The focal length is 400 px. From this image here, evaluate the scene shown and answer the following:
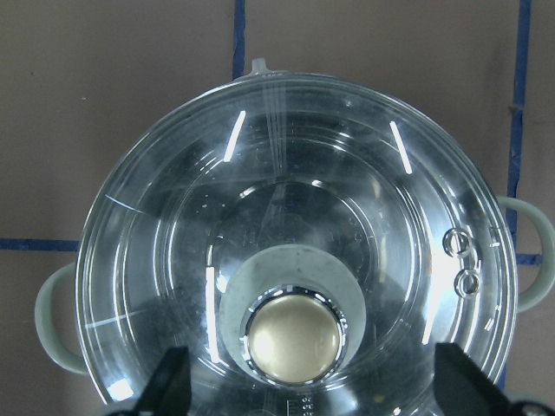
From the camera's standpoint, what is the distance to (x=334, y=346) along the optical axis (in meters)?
0.164

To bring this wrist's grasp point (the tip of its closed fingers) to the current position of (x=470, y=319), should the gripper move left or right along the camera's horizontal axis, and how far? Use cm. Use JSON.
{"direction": "right", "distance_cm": 9.6}

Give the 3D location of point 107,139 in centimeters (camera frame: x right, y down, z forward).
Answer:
(-15.2, -5.7, 34.9)

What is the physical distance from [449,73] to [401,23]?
5.8 cm

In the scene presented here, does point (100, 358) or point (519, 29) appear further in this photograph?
point (519, 29)

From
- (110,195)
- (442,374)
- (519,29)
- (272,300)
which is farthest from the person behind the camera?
(519,29)

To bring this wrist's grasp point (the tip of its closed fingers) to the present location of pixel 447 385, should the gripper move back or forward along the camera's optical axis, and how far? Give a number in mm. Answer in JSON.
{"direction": "back", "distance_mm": 26}

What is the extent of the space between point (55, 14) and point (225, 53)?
151 mm

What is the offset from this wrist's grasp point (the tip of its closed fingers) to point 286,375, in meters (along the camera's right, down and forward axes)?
(-0.009, 0.010, 0.004)

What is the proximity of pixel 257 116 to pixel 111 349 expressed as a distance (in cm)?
15.5

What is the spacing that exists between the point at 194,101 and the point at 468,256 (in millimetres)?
174

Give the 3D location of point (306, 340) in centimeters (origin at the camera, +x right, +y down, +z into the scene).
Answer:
(1.0, 5.5, 16.3)

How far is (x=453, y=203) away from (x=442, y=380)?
0.366ft

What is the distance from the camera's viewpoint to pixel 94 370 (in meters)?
0.221

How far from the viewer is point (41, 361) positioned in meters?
0.366

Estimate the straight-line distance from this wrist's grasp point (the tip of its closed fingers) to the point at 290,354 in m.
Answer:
0.008

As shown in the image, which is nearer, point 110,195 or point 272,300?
point 272,300

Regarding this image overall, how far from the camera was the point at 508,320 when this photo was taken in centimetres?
21.8

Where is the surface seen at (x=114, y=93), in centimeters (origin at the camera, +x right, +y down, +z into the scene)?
(-14.5, -9.7, 34.7)

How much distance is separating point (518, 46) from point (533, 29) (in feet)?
0.062

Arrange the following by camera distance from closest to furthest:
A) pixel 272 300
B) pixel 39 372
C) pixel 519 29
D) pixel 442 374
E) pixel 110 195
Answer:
pixel 442 374, pixel 272 300, pixel 110 195, pixel 519 29, pixel 39 372

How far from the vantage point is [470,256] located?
22.5 centimetres

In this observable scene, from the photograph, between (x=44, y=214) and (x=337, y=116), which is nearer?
(x=337, y=116)

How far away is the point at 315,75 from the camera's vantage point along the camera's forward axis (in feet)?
0.695

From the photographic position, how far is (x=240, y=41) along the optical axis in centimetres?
34.2

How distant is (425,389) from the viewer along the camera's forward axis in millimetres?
237

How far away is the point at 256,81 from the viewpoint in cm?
21.3
